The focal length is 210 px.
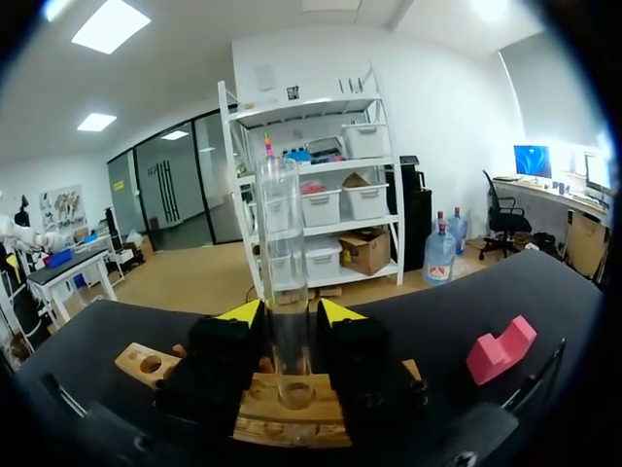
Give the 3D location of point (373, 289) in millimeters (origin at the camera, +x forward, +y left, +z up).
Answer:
(1519, -610, -503)

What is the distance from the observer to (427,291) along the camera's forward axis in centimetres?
27.6

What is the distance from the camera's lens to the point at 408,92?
1.492 metres

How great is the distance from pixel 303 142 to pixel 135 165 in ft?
11.895

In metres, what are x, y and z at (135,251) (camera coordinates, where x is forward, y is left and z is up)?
(2.863, 2.942, -0.449)

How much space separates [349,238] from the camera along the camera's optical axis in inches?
57.98

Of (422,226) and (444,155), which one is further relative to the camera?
(444,155)

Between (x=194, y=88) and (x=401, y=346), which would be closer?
(x=401, y=346)

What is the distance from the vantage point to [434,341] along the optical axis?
177 millimetres

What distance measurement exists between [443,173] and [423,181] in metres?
0.407

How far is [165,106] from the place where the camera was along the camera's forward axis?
2548 millimetres

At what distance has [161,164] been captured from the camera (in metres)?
3.075

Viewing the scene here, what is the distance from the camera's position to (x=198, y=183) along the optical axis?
124.61 inches

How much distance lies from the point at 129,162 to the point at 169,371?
4.742 meters

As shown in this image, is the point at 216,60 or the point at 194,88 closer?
the point at 216,60

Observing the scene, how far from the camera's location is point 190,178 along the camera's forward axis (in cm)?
314.4

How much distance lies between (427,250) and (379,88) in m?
1.265

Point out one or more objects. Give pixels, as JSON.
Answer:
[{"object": "tall clear glass test tube", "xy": [283, 282]}, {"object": "wooden rack", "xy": [129, 363]}]
